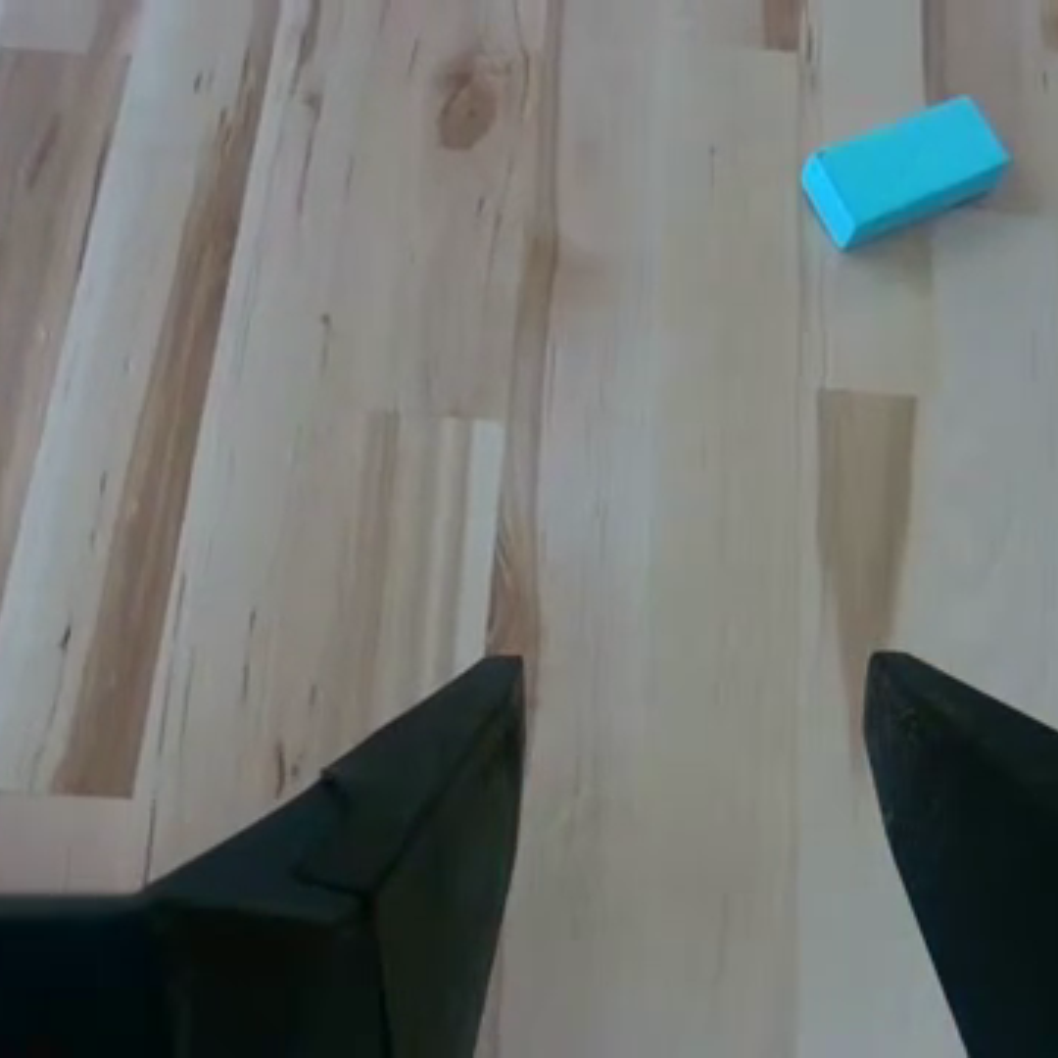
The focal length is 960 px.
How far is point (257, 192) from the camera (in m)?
0.300
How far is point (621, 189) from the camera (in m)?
0.310
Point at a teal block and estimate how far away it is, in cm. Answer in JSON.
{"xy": [897, 174], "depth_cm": 30.2}
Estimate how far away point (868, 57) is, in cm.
33.2
